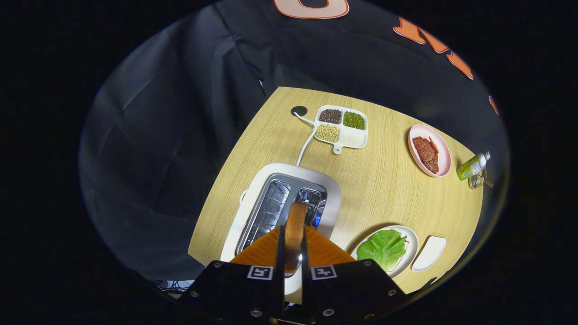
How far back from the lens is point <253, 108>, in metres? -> The camera is 0.826 m from point <253, 108>.
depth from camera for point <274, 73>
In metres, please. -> About 0.687 m from the camera.
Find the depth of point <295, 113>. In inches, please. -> Looks like 18.5 in.
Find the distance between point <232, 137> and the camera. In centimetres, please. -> Maybe 84.6 cm.
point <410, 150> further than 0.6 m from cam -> no
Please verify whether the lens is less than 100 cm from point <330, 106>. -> yes
